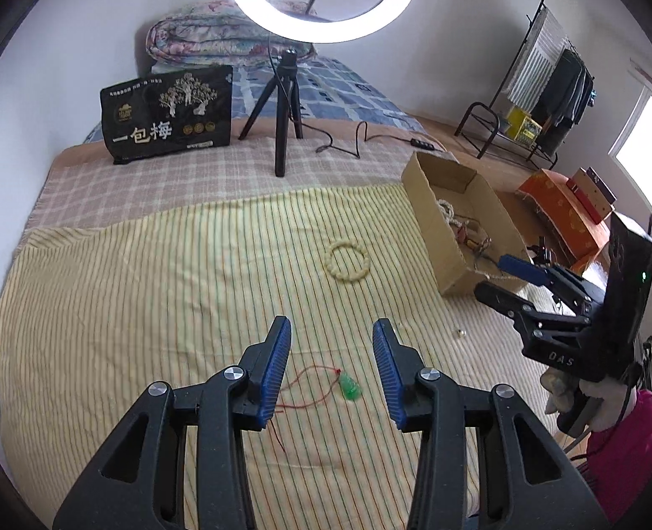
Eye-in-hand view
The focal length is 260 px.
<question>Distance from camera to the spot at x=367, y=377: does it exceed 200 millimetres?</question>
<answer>yes</answer>
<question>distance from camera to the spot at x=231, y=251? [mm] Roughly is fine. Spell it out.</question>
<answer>two hundred eighty-four millimetres</answer>
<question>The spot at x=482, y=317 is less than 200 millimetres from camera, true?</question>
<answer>no</answer>
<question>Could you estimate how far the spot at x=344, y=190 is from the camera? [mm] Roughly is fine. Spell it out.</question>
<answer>three hundred eighty-six millimetres</answer>
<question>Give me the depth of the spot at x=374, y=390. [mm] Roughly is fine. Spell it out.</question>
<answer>two hundred thirty-one millimetres</answer>
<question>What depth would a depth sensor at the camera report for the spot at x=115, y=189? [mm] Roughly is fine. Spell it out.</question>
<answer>two hundred eighty-nine millimetres</answer>
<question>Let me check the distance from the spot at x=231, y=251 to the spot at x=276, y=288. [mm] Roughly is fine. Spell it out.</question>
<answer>seventy millimetres</answer>
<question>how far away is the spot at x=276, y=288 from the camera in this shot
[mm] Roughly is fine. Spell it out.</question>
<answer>two hundred seventy-one millimetres</answer>
